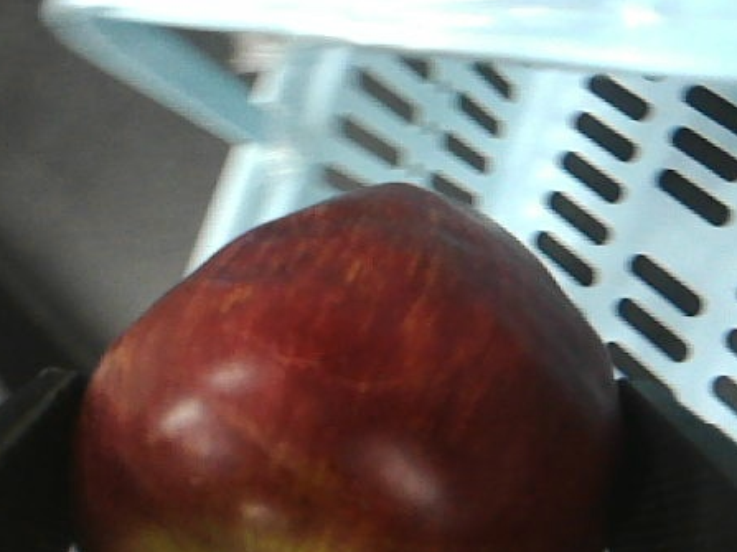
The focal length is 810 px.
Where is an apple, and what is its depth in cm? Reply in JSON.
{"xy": [348, 439], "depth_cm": 8.4}
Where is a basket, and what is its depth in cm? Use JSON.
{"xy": [620, 58], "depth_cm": 12.0}
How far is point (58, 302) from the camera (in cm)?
49.0
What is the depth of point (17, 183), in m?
0.546
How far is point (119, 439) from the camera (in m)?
0.096
